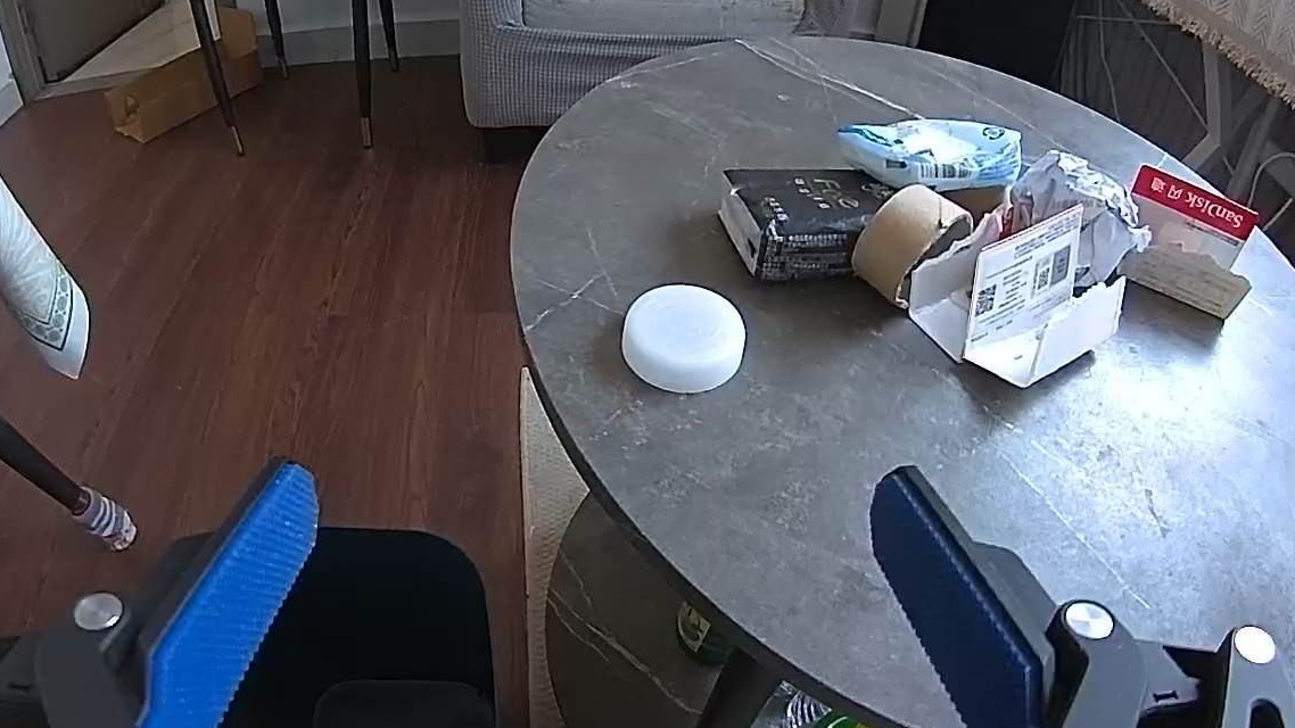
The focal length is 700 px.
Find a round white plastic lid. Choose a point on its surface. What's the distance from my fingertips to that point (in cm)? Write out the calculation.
Where the fingertips would meet: pixel (586, 452), depth ≈ 13.1 cm
Round white plastic lid: pixel (685, 334), depth ≈ 22.0 cm
Forward = object depth - fingertip depth = 22.0 - 13.1 = 8.9 cm
Right of the fingertips ≈ 3.1 cm
Down from the fingertips ≈ -1.4 cm
Distance = sqrt(forward^2 + right^2 + down^2) = sqrt(8.9^2 + 3.1^2 + (-1.4)^2) = 9.5 cm
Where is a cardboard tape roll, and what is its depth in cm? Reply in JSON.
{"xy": [920, 222], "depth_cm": 22.2}
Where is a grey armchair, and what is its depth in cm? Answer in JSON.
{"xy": [552, 22], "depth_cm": 107.5}
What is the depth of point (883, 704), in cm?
13.5
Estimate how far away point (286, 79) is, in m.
1.65
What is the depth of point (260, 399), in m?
0.86
